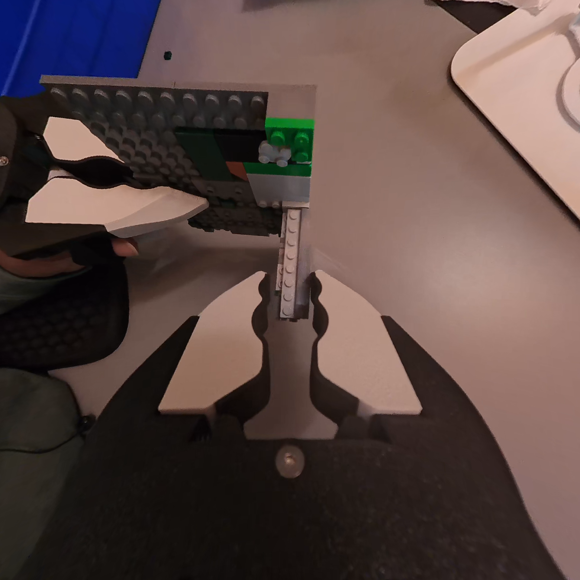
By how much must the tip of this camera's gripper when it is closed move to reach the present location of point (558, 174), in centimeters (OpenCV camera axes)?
(21.1, -8.3, 4.8)

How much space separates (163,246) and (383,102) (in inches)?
10.48

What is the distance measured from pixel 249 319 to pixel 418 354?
0.06 metres

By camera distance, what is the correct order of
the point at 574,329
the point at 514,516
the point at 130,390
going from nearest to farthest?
the point at 514,516 → the point at 130,390 → the point at 574,329

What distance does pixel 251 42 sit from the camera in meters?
0.28

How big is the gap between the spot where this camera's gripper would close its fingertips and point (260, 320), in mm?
51

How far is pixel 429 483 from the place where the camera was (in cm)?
4.6

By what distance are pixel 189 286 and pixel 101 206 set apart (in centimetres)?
12.7

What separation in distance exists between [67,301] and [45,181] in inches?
6.37

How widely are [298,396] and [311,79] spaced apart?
316 millimetres

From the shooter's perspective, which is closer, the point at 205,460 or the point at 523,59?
the point at 205,460

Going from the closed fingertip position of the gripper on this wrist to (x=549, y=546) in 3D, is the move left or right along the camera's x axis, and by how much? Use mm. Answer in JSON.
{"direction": "right", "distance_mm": 177}

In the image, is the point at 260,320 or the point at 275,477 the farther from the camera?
the point at 260,320

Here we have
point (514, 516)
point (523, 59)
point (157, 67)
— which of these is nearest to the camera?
point (514, 516)

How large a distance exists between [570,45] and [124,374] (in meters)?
0.50

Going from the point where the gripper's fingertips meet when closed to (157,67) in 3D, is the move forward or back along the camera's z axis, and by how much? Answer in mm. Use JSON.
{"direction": "forward", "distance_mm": 157}

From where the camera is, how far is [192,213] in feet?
0.48

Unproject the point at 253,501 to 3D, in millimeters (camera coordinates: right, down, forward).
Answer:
(-7, 38, 44)

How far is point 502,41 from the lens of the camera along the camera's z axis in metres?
0.21

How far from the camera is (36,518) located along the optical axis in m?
0.18

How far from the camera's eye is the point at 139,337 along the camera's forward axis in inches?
10.11

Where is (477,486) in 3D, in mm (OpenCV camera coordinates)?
(38, 40, 49)

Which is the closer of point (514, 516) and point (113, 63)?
point (514, 516)

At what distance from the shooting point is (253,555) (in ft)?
0.13

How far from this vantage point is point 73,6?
0.740 ft

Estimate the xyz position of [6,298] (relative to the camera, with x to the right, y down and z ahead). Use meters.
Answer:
(-0.246, 0.007, 0.211)

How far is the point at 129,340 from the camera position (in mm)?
259
